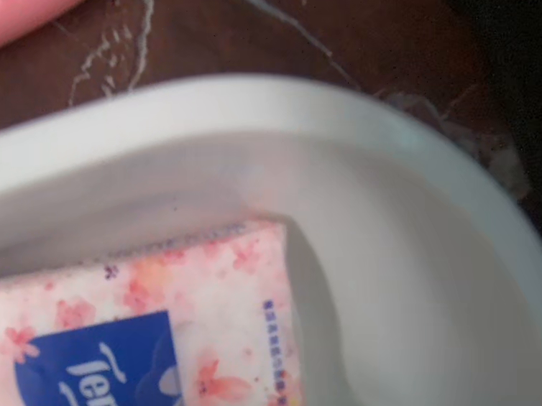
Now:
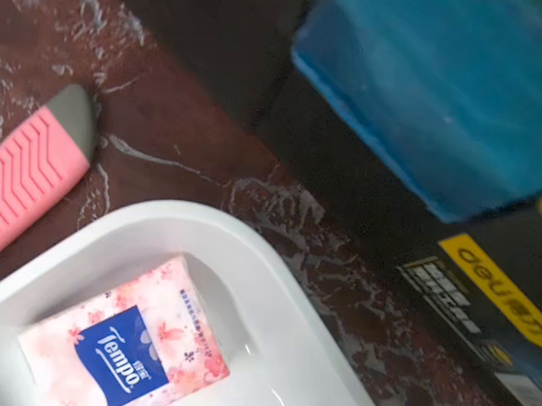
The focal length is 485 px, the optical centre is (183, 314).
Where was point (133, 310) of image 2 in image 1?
[157, 320]
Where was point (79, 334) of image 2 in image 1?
[30, 343]
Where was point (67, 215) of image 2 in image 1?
[56, 62]
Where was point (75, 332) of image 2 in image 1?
[21, 336]
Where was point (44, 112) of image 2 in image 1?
out of view
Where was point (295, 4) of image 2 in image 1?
out of view
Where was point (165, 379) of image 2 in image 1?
out of view
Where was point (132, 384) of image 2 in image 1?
out of view
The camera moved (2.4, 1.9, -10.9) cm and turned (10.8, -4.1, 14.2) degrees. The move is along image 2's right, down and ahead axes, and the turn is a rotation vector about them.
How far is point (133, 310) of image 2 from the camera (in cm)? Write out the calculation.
Match in image 1: (157, 320)
Lens distortion: small
Without the rotation = (157, 320) rotated by (-10.8, 4.1, -14.2) degrees = (205, 414)
Shift in y = 414 - 310 = 104 px
Pixels from centre = 414 - 314 = 100 px
Depth = (focal length * move down - pixels from centre * move ahead) / shift = (485 * 1.9 - 100 * (-10.9)) / 104 = (921.5 - (-1090)) / 104 = 2011.5 / 104 = 19.3 cm
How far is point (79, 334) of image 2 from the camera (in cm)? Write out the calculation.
Match in image 1: (30, 343)
Lens distortion: small
Without the rotation = (30, 343) rotated by (-10.8, 4.1, -14.2) degrees = (86, 468)
Shift in y = 468 - 334 = 134 px
Pixels from centre = 468 - 314 = 154 px
Depth = (focal length * move down - pixels from centre * move ahead) / shift = (485 * 1.9 - 154 * (-10.9)) / 134 = (921.5 - (-1678.6)) / 134 = 2600.1 / 134 = 19.4 cm
